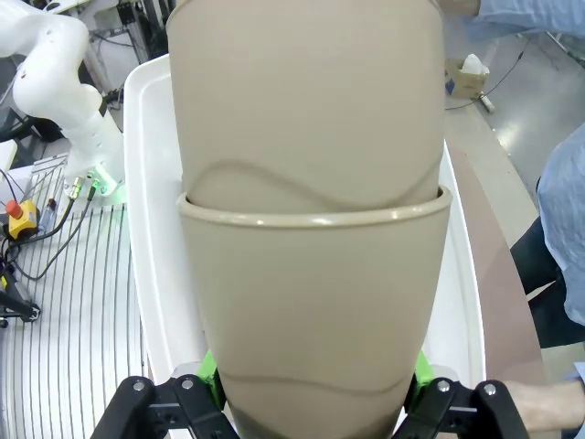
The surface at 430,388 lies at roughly 0.093 m from the camera.
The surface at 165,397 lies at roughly 0.091 m from the camera.
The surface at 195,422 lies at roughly 0.081 m from the camera.
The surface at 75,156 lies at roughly 0.643 m from the camera.
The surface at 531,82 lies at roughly 2.310 m from the camera.
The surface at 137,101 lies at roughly 0.282 m from the camera.
